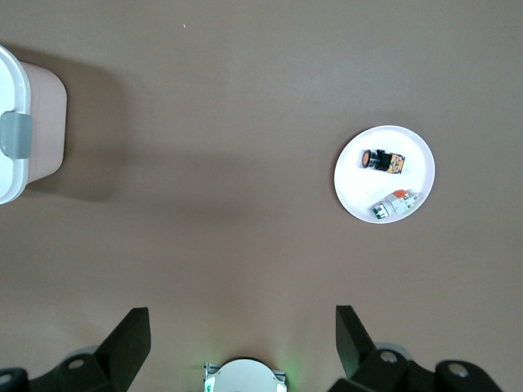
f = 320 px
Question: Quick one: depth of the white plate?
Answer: approx. 60 centimetres

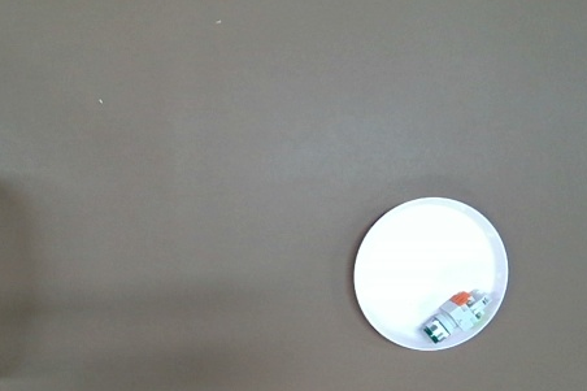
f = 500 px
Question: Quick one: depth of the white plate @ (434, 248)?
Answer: approx. 61 centimetres

